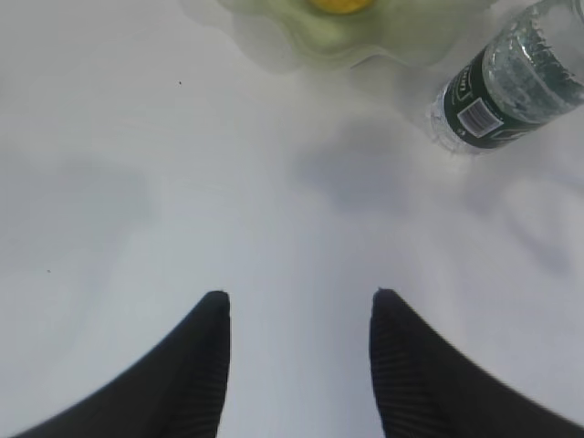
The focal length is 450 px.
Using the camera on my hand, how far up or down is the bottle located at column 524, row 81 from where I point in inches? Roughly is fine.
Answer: Up by 2 inches
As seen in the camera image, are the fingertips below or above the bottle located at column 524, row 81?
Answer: Below
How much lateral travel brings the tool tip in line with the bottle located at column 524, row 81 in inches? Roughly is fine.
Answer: Right by 5 inches
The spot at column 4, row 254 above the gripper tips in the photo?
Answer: Yes
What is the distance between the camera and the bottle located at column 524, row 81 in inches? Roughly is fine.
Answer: 9 inches
